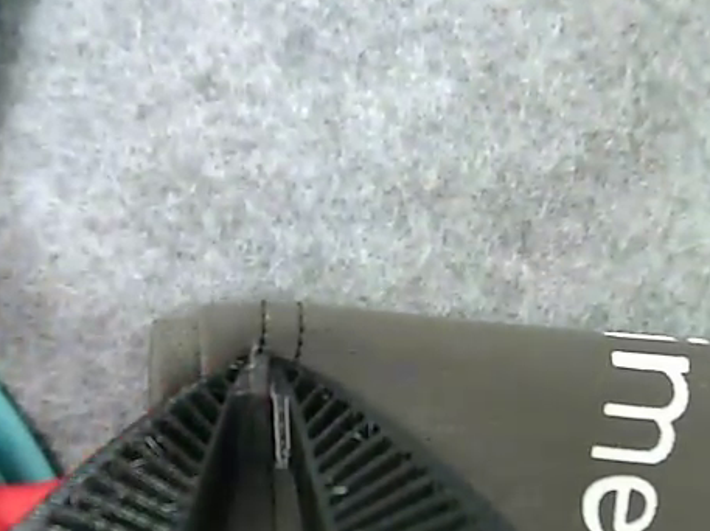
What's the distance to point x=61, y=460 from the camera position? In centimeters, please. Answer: Somewhere near 11.9 cm.
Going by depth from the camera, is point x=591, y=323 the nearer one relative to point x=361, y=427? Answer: nope
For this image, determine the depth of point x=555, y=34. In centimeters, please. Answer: Its depth is about 12.6 cm.
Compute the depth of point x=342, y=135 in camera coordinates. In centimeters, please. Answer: It's about 12.2 cm away.
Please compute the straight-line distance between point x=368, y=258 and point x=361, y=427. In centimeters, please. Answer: Roughly 3.4 cm in a straight line.
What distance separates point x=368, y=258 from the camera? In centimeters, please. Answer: About 12.4 cm from the camera.
